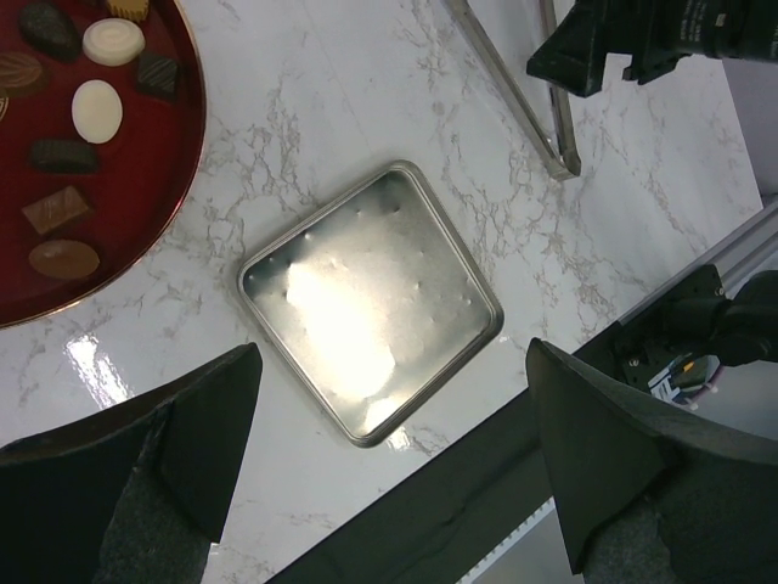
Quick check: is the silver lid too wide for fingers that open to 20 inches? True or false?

false

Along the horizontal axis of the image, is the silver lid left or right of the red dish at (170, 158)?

right

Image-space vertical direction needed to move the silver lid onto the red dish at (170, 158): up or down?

up

